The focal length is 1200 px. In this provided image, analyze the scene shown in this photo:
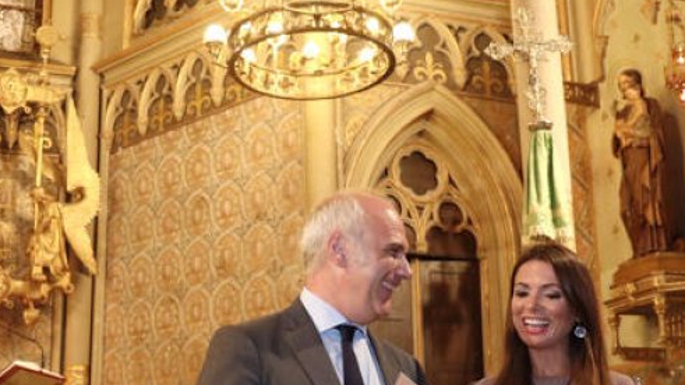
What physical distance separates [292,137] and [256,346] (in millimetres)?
6709

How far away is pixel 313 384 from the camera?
2559 millimetres

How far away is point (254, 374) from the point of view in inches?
100

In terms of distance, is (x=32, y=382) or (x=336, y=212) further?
(x=32, y=382)

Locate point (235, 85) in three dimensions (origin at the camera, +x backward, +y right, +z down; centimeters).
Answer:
(-979, -88, -87)

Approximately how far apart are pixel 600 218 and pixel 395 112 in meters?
1.72

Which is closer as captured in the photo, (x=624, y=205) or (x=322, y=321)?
(x=322, y=321)

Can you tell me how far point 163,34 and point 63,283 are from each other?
7.68ft

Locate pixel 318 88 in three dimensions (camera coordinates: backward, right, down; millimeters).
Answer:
(-8769, -178, -758)

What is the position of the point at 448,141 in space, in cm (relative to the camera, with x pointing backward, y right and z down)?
(-980, 84, -41)

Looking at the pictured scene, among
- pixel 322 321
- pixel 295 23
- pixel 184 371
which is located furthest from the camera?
pixel 184 371

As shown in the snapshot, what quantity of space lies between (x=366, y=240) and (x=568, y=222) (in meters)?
4.10

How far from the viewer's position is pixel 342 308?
8.67 feet

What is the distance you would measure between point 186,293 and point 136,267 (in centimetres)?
67

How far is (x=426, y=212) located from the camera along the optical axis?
963 cm

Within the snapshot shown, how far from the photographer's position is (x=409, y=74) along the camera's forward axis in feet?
31.6

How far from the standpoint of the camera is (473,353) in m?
9.55

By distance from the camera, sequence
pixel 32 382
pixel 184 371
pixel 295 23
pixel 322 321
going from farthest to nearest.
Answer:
pixel 184 371 → pixel 295 23 → pixel 32 382 → pixel 322 321

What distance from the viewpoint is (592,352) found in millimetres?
3034

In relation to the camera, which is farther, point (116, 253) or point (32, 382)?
point (116, 253)

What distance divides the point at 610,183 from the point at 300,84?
239cm

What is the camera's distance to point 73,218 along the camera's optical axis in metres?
9.96

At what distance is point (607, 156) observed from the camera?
9016mm
